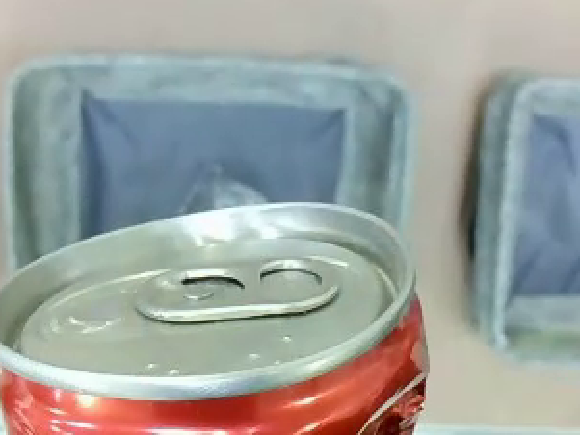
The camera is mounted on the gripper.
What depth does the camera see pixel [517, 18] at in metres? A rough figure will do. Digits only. 0.55
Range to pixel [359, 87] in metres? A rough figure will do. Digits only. 0.54
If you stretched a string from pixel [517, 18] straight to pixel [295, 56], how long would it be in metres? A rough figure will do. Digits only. 0.19
